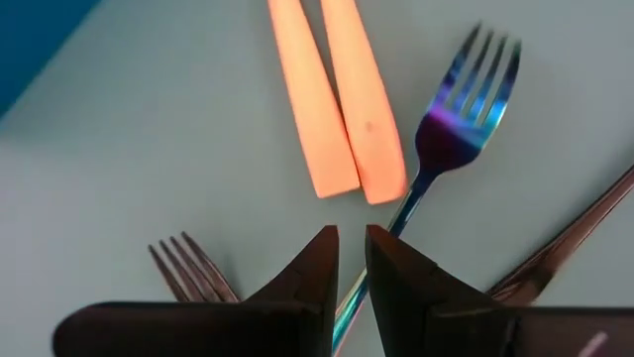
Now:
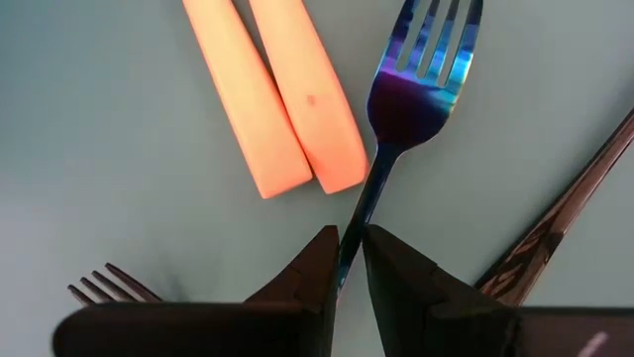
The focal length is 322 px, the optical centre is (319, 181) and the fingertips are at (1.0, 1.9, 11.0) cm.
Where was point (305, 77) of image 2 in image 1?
[366, 107]
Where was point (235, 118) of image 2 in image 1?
[301, 124]
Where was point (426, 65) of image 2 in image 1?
[467, 109]
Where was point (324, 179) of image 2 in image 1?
[369, 192]
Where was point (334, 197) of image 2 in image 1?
[375, 208]
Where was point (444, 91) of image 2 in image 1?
[480, 131]
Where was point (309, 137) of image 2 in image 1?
[362, 155]
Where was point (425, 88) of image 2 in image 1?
[464, 127]
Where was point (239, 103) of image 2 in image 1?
[306, 113]
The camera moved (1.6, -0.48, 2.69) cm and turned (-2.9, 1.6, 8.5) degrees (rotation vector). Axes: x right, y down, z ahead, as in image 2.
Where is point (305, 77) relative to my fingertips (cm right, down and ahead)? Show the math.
Same point in image 1: (366, 107)
Lens distortion: small
Corrected for the turn = (366, 107) rotated by (2.9, -1.6, -8.5) degrees = (345, 84)
Shift in x = 345 - 305 = 40 px
Pixels from centre = 345 - 319 = 26 px
Depth = (focal length · move right - pixels from centre · move ahead) / shift = (322 · 1.6 - 26 · 2.69) / 40 = (515.2 - 69.94) / 40 = 445.26 / 40 = 11.1 cm
Right of the camera = (x - centre x) · depth / focal length = (305 - 319) · 11.1 / 322 = -0.5 cm
Down from the camera = (y - centre y) · depth / focal length = (77 - 181) · 11.1 / 322 = -3.6 cm
Offset = (right, down, depth) - fingertips = (-0.5, -3.6, 11.1) - (1.0, 1.9, 11.0) = (-1.5, -5.5, 0.1) cm
Would closing now pinch that exact spot? no
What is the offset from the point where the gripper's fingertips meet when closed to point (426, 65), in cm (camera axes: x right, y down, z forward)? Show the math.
Same point in image 1: (467, 109)
Lens distortion: small
Corrected for the turn = (467, 109) rotated by (2.9, -1.6, -8.5) degrees = (445, 72)
Shift in x = 445 - 426 = 19 px
Pixels from centre = 445 - 319 = 126 px
Depth = (focal length · move right - pixels from centre · move ahead) / shift = (322 · 1.6 - 126 · 2.69) / 19 = (515.2 - 338.94) / 19 = 176.26 / 19 = 9.3 cm
Right of the camera = (x - centre x) · depth / focal length = (426 - 319) · 9.3 / 322 = 3.1 cm
Down from the camera = (y - centre y) · depth / focal length = (65 - 181) · 9.3 / 322 = -3.4 cm
Offset = (right, down, depth) - fingertips = (3.1, -3.4, 9.3) - (1.0, 1.9, 11.0) = (2.1, -5.3, -1.7) cm
Would closing now pinch that exact spot? no
